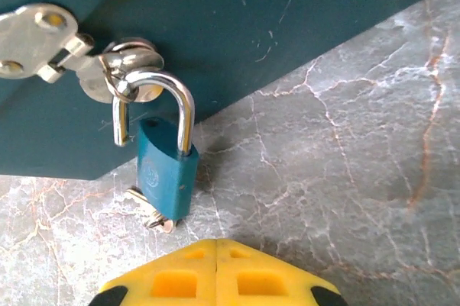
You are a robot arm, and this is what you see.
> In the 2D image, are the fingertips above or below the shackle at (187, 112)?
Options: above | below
below
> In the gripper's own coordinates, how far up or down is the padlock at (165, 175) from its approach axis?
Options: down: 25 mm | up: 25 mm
up: 25 mm
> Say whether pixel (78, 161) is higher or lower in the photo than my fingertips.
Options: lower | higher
higher
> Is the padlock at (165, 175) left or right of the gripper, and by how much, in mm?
left: 16 mm
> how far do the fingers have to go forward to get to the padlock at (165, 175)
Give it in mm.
6 mm
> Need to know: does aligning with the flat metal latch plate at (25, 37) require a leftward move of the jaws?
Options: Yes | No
Yes
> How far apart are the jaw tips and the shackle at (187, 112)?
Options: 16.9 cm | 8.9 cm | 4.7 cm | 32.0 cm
4.7 cm
